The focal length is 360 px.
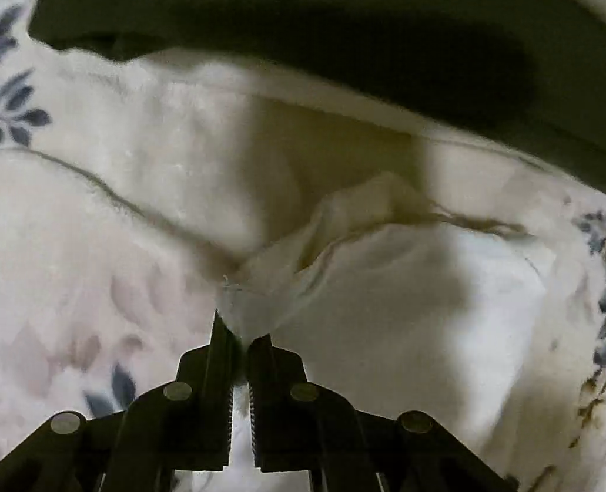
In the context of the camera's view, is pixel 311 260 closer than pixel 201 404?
No

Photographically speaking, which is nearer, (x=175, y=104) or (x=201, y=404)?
(x=201, y=404)

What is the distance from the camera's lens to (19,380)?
13.9 cm

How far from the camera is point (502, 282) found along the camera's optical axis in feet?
0.584

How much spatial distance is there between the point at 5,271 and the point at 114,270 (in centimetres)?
6.5

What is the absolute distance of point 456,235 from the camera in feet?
0.563

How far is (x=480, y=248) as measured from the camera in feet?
0.570

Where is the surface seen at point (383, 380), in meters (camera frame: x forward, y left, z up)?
(0.174, -0.043, -0.068)

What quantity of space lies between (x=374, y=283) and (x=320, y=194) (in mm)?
49

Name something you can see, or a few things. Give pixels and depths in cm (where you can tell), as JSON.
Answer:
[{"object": "dark folded cloth", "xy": [331, 4]}, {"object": "white garment", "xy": [447, 292], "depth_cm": 17.6}]

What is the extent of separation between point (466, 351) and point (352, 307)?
75 millimetres

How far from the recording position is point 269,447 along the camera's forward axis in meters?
0.068

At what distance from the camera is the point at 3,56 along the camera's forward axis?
128 mm

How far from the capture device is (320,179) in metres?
0.161

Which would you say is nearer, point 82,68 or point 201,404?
point 201,404

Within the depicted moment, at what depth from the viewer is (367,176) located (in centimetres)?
16.8

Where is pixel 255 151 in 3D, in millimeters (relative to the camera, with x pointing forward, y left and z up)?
(154, 20, 41)

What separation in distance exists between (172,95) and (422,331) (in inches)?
6.61
